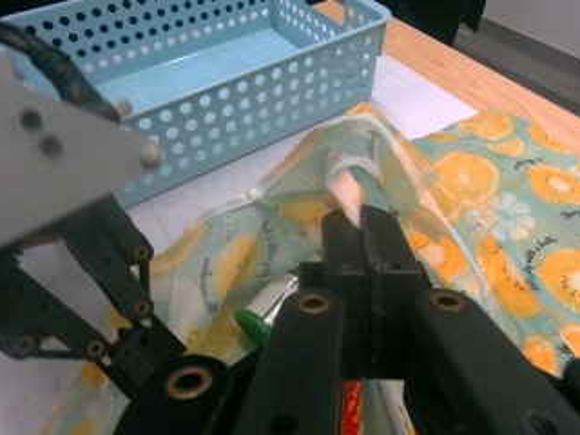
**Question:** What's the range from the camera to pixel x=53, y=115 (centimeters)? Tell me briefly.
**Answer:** Seen from the camera, pixel x=53, y=115 lies at a depth of 10.4 centimeters.

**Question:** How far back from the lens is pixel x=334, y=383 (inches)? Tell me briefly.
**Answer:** From the lens, pixel x=334, y=383 is about 2.0 inches away.

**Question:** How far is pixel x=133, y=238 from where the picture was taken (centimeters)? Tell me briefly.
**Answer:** Pixel x=133, y=238 lies at roughly 16.6 centimeters from the camera.

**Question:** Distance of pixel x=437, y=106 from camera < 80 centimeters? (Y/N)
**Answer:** Y

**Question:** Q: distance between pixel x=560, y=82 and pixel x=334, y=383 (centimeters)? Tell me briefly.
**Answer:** A string stretched from pixel x=560, y=82 to pixel x=334, y=383 would measure 178.8 centimeters.

